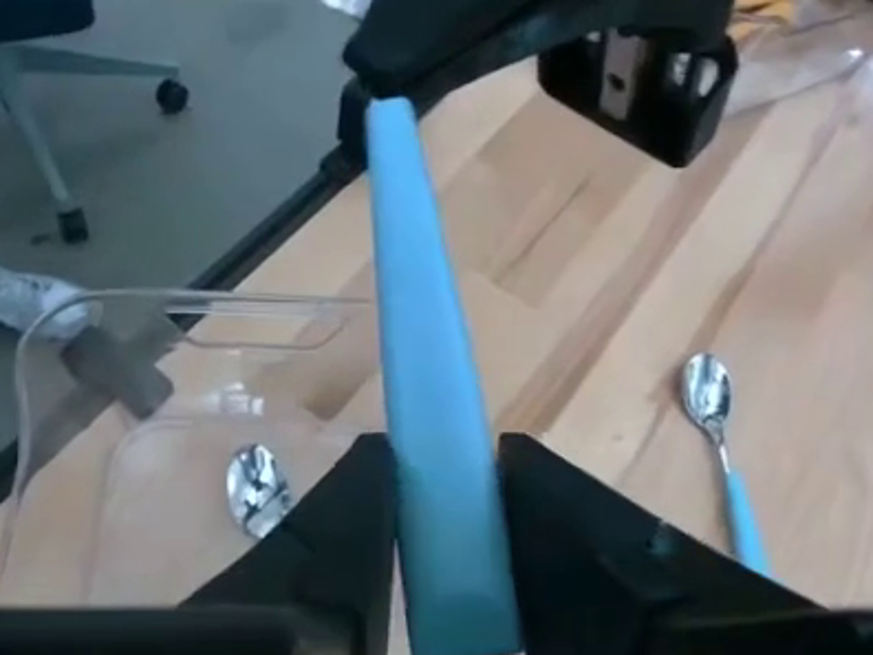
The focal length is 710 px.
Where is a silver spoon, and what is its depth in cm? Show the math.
Location: (261, 492)
Edge pixels: (229, 503), (283, 478)
Apparent size = sqrt((283 - 229)^2 + (503 - 478)^2) = 60 px
Physical size ≈ 2.8 cm
Depth = focal length * physical size / apparent size = 710 * 2.8 / 60 = 33.1 cm
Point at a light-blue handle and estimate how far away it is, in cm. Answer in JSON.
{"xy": [450, 525], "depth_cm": 9.0}
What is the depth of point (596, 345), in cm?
41.5
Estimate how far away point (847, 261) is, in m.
0.465
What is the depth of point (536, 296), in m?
0.427
